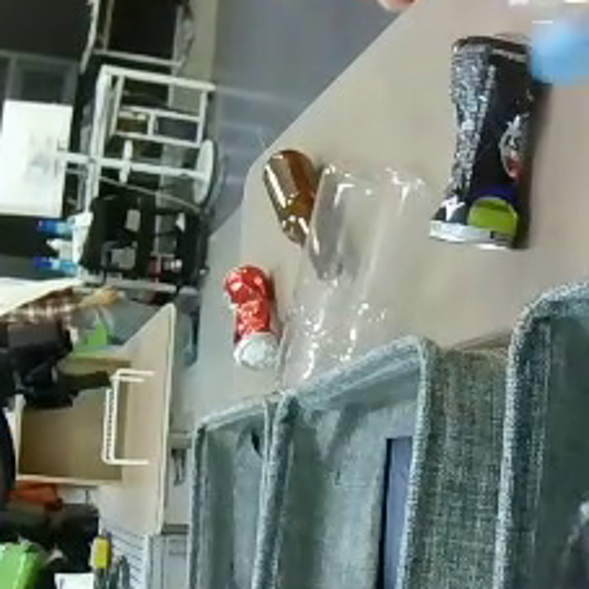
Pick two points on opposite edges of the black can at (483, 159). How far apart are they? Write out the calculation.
True size ≈ 12.7 cm
Endpoints: (473, 245), (499, 36)
Apparent size = √((499 − 473)² + (245 − 36)²) = 211 px
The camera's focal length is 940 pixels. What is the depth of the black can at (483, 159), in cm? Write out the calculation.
Depth = focal length × true size / apparent size = 940 × 12.7 / 211 = 56.6 cm
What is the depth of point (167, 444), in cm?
231.3
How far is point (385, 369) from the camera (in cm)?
57.2
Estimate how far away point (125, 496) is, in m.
2.607
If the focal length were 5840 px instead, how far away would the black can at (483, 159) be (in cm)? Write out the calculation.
Depth = focal length × true size / apparent size = 5840 × 12.7 / 211 = 351.5 cm
